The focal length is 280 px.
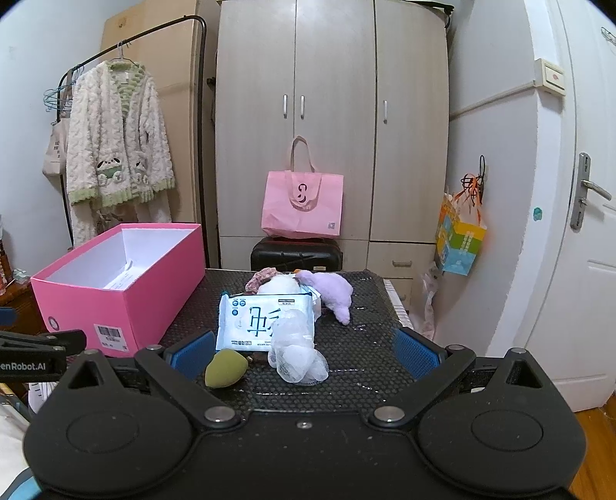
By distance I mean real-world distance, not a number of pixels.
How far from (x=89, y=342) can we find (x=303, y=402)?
30.3 centimetres

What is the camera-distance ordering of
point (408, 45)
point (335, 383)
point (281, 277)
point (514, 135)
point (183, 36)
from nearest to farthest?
1. point (335, 383)
2. point (281, 277)
3. point (514, 135)
4. point (408, 45)
5. point (183, 36)

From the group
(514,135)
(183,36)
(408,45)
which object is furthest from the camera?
(183,36)

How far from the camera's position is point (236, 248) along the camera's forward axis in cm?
132.1

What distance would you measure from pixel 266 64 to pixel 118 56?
0.70m

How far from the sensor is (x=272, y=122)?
1099mm

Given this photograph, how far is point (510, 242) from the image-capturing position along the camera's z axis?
663 millimetres

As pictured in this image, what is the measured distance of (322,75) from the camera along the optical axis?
100.9 cm

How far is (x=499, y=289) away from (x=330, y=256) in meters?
0.62

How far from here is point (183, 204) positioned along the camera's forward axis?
1366 millimetres

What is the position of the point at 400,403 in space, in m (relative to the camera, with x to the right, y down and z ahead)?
(0.023, 0.032, 0.060)

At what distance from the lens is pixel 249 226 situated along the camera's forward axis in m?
1.28

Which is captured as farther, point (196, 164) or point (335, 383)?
point (196, 164)

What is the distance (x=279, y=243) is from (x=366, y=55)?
2.973 feet

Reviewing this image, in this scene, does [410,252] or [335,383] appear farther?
[410,252]

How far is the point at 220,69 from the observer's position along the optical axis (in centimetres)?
100.2

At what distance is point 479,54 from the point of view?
70.5 cm

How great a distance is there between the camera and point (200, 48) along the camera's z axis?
1.08 m

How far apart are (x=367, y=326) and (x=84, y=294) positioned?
0.40m

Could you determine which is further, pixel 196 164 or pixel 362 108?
pixel 196 164

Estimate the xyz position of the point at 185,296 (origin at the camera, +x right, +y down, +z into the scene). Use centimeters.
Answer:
(-20.6, 5.0, 47.1)

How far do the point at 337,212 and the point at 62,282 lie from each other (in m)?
0.95

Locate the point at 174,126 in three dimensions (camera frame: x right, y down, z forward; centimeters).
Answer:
(-63.8, -70.0, 120.1)
